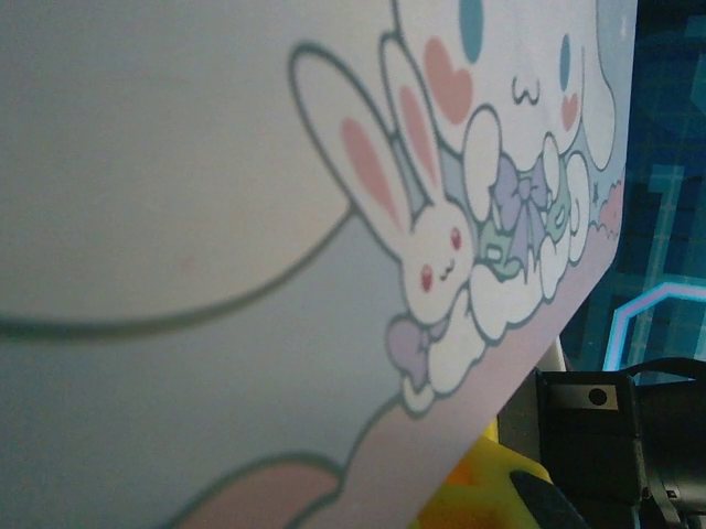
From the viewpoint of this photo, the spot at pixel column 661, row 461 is 19 cm away.
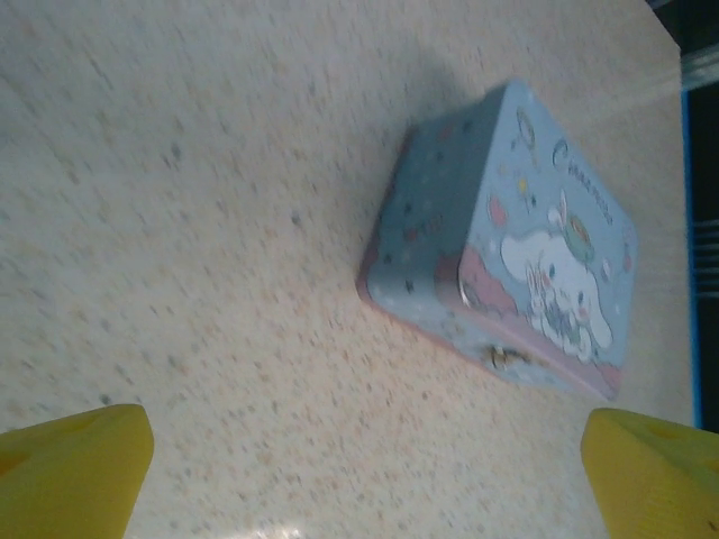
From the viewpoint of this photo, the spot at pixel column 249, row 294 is 21 cm away.
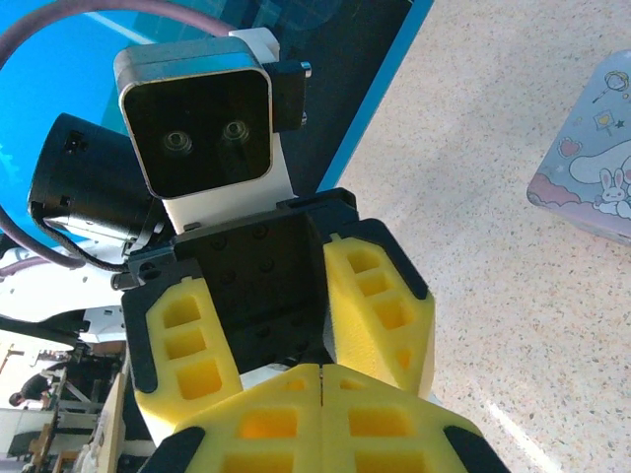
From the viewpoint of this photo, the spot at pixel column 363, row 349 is 12 cm away.
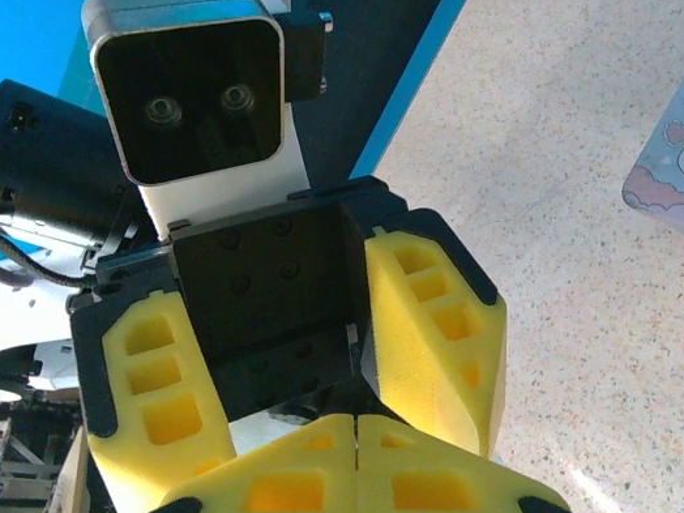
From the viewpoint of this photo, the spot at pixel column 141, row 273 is 14 cm away.
